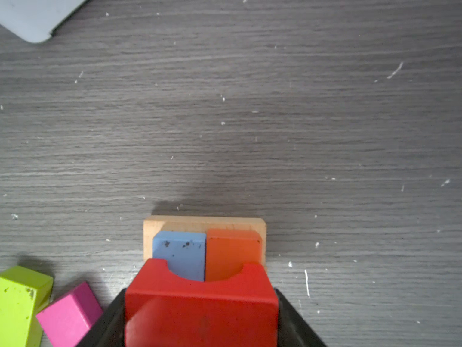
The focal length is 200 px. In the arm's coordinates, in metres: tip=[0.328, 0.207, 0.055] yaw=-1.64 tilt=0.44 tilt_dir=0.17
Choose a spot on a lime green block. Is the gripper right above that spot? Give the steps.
Lime green block: at (22, 288)
Where the gripper would land: (207, 297)
Offset right in the picture: about -0.123 m
Offset up in the picture: about -0.016 m (as if seen from straight overhead; perspective puts the point's pixel above the landing spot)
Picture right, in the arm's axes = (cos(yaw), sin(yaw)) = (cos(-1.64), sin(-1.64)) = (-0.069, -0.998)
Picture up, in the arm's axes = (-sin(yaw), cos(yaw)) = (0.998, -0.069)
Move = offset right * picture right + offset up * picture up = -0.123 * (-0.069, -0.998) + (-0.016) * (0.998, -0.069) = (-0.007, 0.124) m
Goal = tip + move = (0.328, 0.207) + (-0.007, 0.124) = (0.321, 0.331) m
Length of the move = sqrt((-0.007)^2 + 0.124^2) = 0.124 m
Lined up (within 0.02 m)? 0.124 >= 0.02, so no
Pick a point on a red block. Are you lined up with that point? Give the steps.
Red block: at (188, 320)
Where the gripper would land: (207, 297)
Offset right in the picture: about -0.005 m
Offset up in the picture: about 0.003 m
Picture right, in the arm's axes = (cos(yaw), sin(yaw)) = (cos(-1.64), sin(-1.64)) = (-0.069, -0.998)
Picture up, in the arm's axes = (-sin(yaw), cos(yaw)) = (0.998, -0.069)
Move = offset right * picture right + offset up * picture up = -0.005 * (-0.069, -0.998) + 0.003 * (0.998, -0.069) = (0.003, 0.005) m
Goal = tip + move = (0.328, 0.207) + (0.003, 0.005) = (0.331, 0.212) m
Length of the move = sqrt(0.003^2 + 0.005^2) = 0.006 m
Lined up (within 0.02 m)? 0.006 < 0.02, so yes
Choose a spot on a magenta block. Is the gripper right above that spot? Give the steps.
Magenta block: at (68, 318)
Where the gripper would land: (207, 297)
Offset right in the picture: about -0.093 m
Offset up in the picture: about -0.034 m
Picture right, in the arm's axes = (cos(yaw), sin(yaw)) = (cos(-1.64), sin(-1.64)) = (-0.069, -0.998)
Picture up, in the arm's axes = (-sin(yaw), cos(yaw)) = (0.998, -0.069)
Move = offset right * picture right + offset up * picture up = -0.093 * (-0.069, -0.998) + (-0.034) * (0.998, -0.069) = (-0.028, 0.095) m
Goal = tip + move = (0.328, 0.207) + (-0.028, 0.095) = (0.300, 0.302) m
Length of the move = sqrt((-0.028)^2 + 0.095^2) = 0.099 m
Lined up (within 0.02 m)? 0.099 >= 0.02, so no
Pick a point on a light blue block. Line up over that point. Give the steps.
Light blue block: at (180, 247)
Where the gripper would land: (207, 297)
Offset right in the picture: about -0.015 m
Offset up in the picture: about 0.017 m
Picture right, in the arm's axes = (cos(yaw), sin(yaw)) = (cos(-1.64), sin(-1.64)) = (-0.069, -0.998)
Picture up, in the arm's axes = (-sin(yaw), cos(yaw)) = (0.998, -0.069)
Move = offset right * picture right + offset up * picture up = -0.015 * (-0.069, -0.998) + 0.017 * (0.998, -0.069) = (0.018, 0.014) m
Goal = tip + move = (0.328, 0.207) + (0.018, 0.014) = (0.346, 0.221) m
Length of the move = sqrt(0.018^2 + 0.014^2) = 0.023 m
Lined up to begin with (within 0.02 m)? 0.023 >= 0.02, so no
